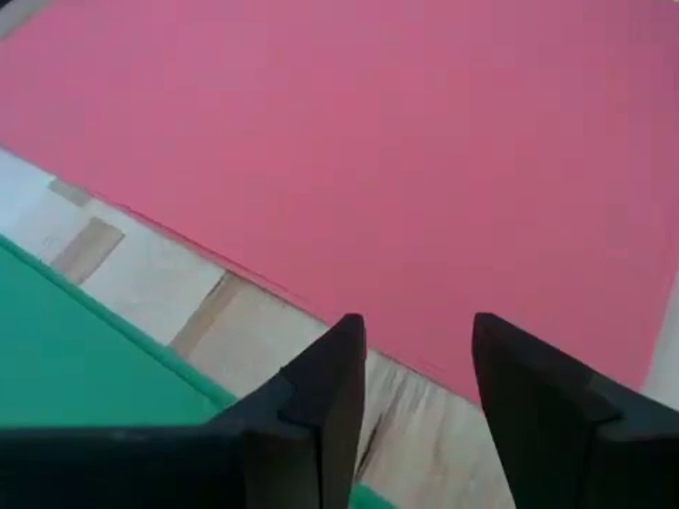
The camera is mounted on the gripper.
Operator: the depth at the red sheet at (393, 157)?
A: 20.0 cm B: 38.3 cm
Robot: A
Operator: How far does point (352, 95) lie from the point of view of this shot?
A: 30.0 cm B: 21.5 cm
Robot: B
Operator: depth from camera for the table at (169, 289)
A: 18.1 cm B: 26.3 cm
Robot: A
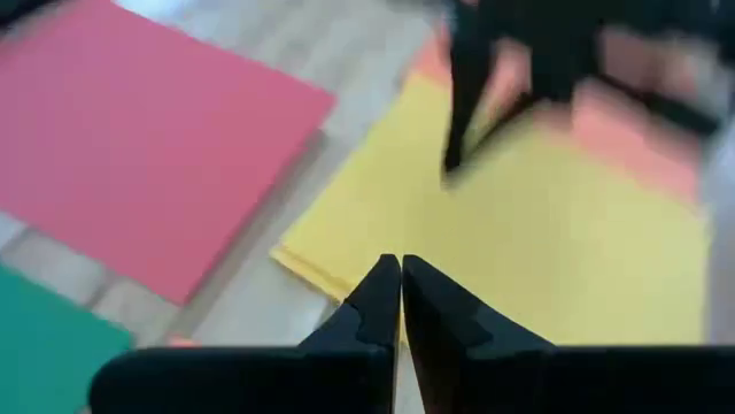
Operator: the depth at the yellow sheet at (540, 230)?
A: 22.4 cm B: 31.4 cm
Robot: B
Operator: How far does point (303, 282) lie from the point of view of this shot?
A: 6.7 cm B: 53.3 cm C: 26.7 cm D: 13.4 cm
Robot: C
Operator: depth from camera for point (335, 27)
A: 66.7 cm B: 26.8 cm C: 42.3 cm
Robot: C
